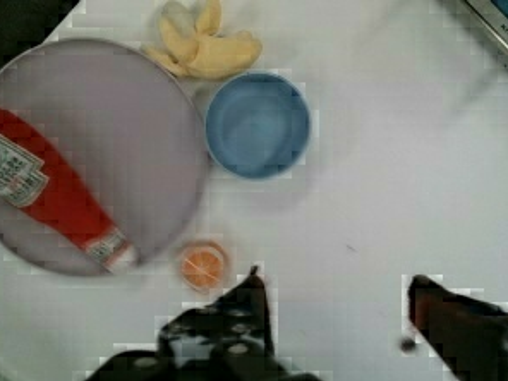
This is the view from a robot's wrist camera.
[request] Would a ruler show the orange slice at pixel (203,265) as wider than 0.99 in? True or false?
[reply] True.
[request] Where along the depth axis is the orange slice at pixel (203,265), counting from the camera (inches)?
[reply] 23.2 in.
